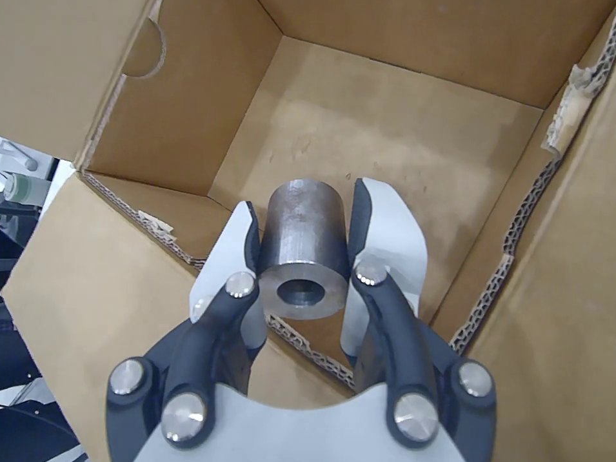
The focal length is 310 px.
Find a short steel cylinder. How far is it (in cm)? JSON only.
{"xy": [300, 250], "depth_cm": 10.7}
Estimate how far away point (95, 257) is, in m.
0.214
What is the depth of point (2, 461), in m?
0.589
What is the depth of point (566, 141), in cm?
13.4
